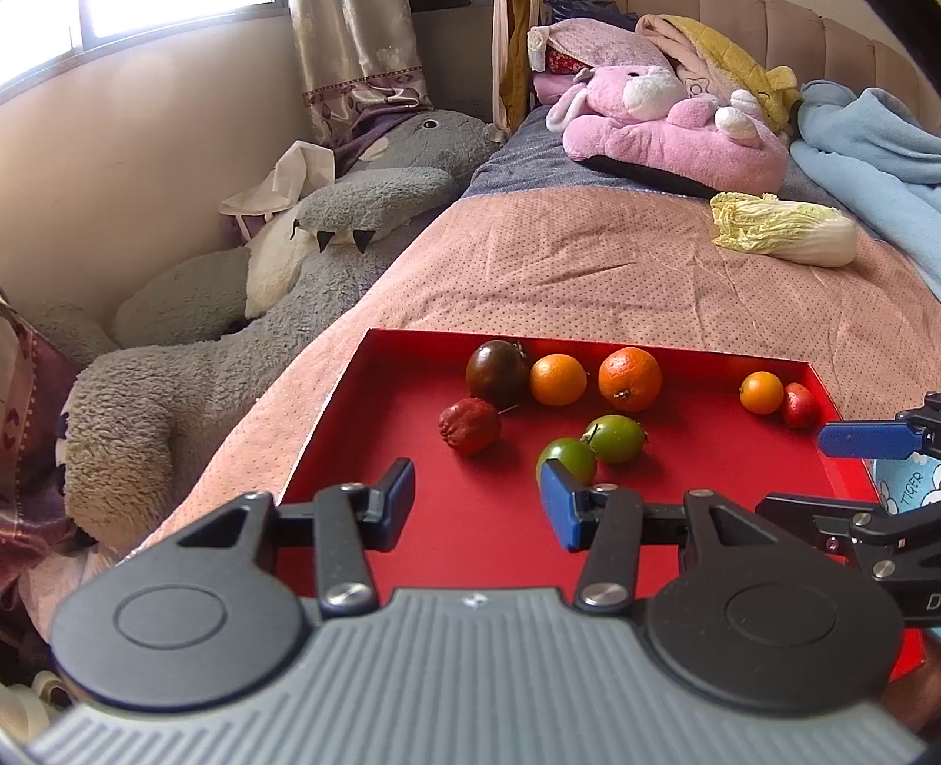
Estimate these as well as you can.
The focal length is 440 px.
Before the grasp: does the wrinkled red fruit fit within a 2 centimetres grip aperture?
A. Yes
B. No
B
Depth-wise, which is further back, the pink plush at pixel x=671, y=127 or the napa cabbage?
A. the pink plush
B. the napa cabbage
A
How far back from the lens is the grey plush at pixel x=294, y=312?
A. 73 centimetres
B. 42 centimetres
A
Estimate the real-world distance between the red tray at pixel x=459, y=530 and the wrinkled red fruit at pixel x=469, y=425.
A. 6 centimetres
B. 3 centimetres
A
Tell me how far it is between the napa cabbage at pixel x=786, y=228 and the dark tomato at pixel x=496, y=372.
A. 12 centimetres
B. 22 centimetres
C. 41 centimetres
D. 7 centimetres
C
